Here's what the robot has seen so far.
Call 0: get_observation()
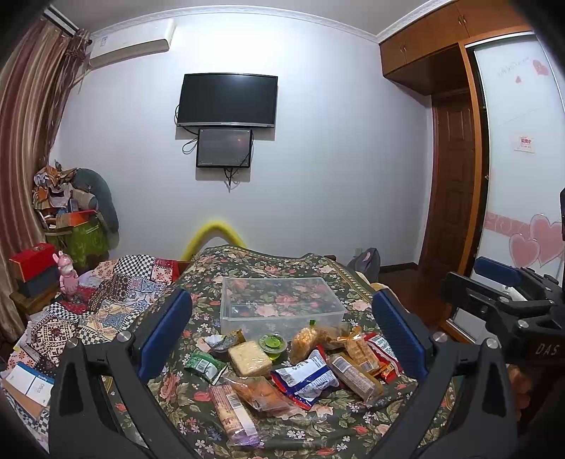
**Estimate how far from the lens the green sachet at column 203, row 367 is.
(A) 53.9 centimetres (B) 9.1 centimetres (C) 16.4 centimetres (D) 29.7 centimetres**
(D)

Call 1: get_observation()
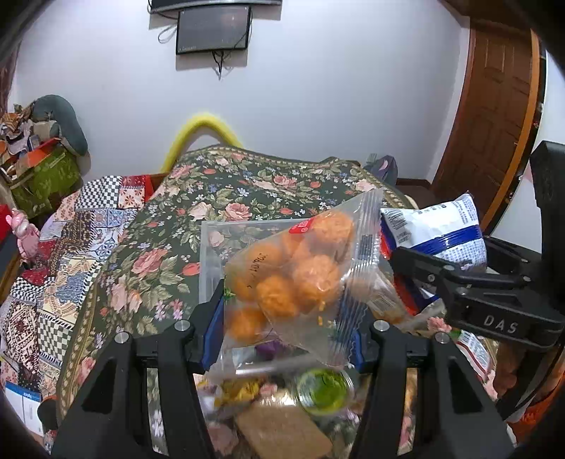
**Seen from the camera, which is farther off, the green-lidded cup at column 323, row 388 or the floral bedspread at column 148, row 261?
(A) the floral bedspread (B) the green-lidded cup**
(A)

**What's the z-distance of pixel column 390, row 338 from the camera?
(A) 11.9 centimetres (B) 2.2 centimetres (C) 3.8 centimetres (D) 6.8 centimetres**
(D)

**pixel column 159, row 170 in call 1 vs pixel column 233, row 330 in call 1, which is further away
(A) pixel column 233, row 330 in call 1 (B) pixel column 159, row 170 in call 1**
(B)

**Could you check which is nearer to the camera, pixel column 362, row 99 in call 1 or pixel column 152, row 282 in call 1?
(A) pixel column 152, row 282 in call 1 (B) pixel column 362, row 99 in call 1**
(A)

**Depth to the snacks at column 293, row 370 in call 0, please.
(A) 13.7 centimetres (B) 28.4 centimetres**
(B)

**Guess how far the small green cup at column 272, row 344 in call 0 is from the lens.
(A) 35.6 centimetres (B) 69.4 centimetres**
(A)

